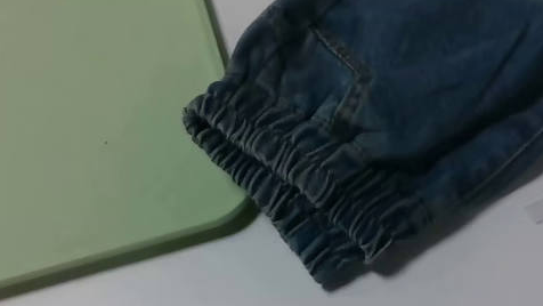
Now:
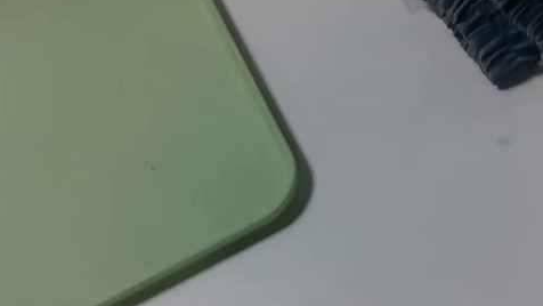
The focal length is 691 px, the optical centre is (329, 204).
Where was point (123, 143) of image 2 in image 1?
[81, 110]
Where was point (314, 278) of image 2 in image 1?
[251, 285]
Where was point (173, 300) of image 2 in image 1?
[102, 280]
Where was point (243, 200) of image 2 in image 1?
[194, 194]
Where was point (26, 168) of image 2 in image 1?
out of view
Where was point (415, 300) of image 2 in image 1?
out of view
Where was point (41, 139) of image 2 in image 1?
out of view
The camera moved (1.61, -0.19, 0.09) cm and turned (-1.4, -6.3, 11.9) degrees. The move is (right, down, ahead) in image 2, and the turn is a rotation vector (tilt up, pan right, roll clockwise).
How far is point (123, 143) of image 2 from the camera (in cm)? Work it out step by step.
Match in image 1: (81, 110)
Lens distortion: small
With the camera's turn undone = (81, 110) rotated by (1.4, 6.3, -11.9) degrees = (148, 140)
Parallax in x = 148 − 123 = 25 px
Pixels from centre = 148 − 329 = -181 px
Depth = (focal length × move right − pixels from centre × move ahead) / parallax = (691 × 1.61 − (-181) × 0.09) / 25 = (1112.51 − (-16.29)) / 25 = 1128.8 / 25 = 45.2 cm
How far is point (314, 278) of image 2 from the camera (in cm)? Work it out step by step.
Match in image 1: (251, 285)
Lens distortion: small
With the camera's turn undone = (251, 285) rotated by (1.4, 6.3, -11.9) degrees = (343, 274)
Parallax in x = 343 − 314 = 29 px
Pixels from centre = 343 − 329 = 14 px
Depth = (focal length × move right − pixels from centre × move ahead) / parallax = (691 × 1.61 − 14 × 0.09) / 29 = (1112.51 − 1.26) / 29 = 1111.25 / 29 = 38.3 cm
